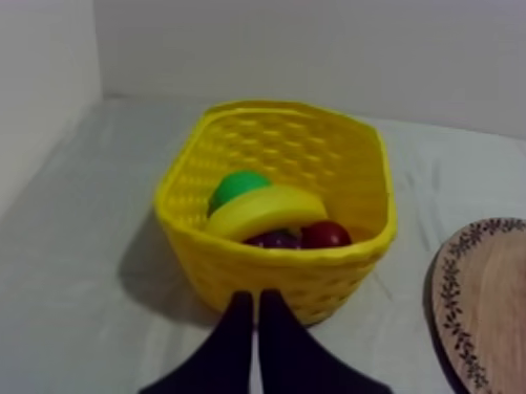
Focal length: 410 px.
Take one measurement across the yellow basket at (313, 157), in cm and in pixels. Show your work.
True span ~ 17.9 cm
Edge pixels: (156, 191), (396, 228)
Apparent span = sqrt((396 - 156)**2 + (228 - 191)**2) = 243 px
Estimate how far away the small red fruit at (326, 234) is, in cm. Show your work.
True span ~ 4.1 cm
Edge pixels: (301, 236), (347, 233)
Apparent span = sqrt((347 - 301)**2 + (236 - 233)**2) = 46 px
Depth = focal length * true span / apparent span = 410 * 4.1 / 46 = 36.5 cm
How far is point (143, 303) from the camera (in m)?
0.339
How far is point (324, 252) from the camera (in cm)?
25.2
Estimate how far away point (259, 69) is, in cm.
63.5
